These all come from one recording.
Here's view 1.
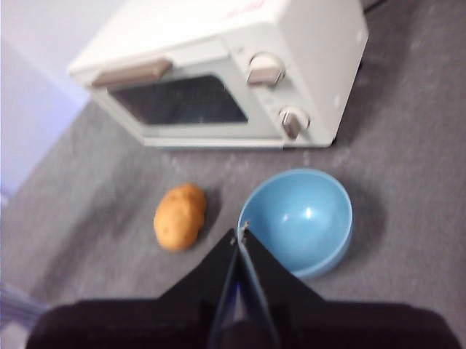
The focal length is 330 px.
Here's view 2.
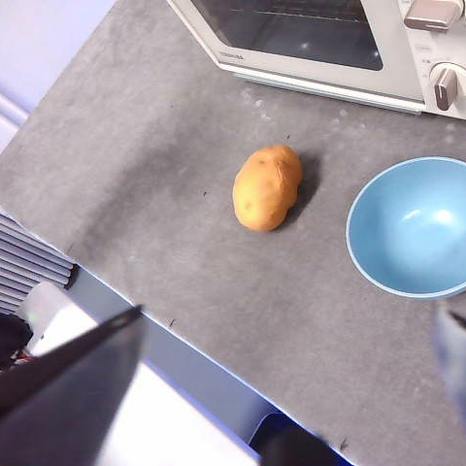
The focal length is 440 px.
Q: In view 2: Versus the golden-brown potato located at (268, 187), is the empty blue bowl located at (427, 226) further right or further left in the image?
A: Right
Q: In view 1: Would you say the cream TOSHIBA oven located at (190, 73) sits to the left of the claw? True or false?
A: True
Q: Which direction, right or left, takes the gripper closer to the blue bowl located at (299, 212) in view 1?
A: Right
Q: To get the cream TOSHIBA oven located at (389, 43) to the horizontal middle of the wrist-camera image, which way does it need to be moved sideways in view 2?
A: Left
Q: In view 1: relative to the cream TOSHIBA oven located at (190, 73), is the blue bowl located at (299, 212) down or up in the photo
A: Down
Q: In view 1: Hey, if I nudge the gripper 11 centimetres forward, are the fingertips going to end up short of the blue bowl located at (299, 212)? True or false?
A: True
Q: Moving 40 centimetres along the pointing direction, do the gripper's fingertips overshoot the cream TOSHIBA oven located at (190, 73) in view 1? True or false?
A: True
